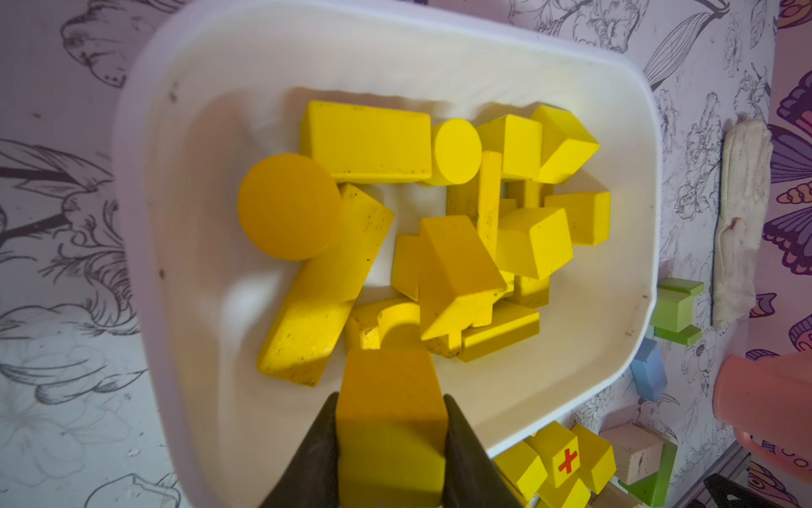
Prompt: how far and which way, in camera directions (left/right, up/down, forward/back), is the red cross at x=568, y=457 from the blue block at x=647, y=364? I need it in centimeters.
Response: Left: 12.2 centimetres, then down: 4.0 centimetres, then back: 6.9 centimetres.

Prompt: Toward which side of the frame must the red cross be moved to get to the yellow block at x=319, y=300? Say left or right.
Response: Left.

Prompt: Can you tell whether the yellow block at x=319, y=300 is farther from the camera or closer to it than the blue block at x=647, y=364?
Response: Closer.

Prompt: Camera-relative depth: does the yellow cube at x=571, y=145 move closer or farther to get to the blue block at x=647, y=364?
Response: Farther.

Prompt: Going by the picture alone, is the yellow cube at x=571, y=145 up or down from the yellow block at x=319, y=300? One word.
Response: Up.

